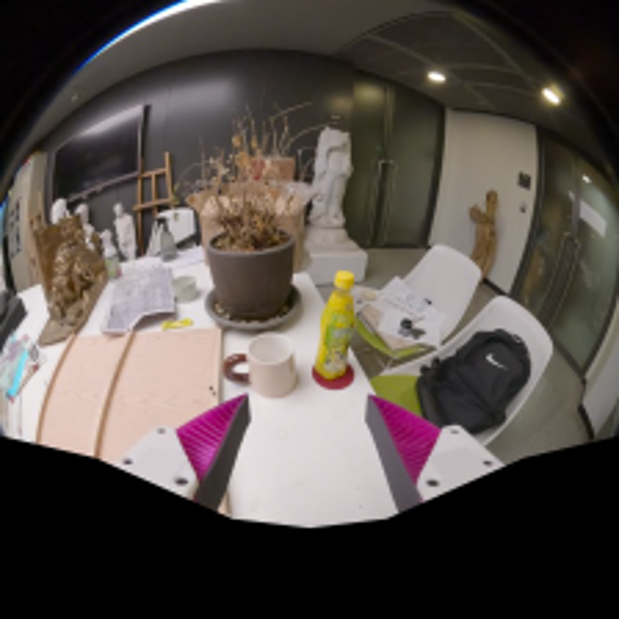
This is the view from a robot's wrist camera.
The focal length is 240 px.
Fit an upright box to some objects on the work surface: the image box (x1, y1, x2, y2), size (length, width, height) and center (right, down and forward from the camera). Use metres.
- white mug: [224, 332, 296, 398], [0.132, 0.096, 0.092], [-0.098, 0.110, 0.449] m

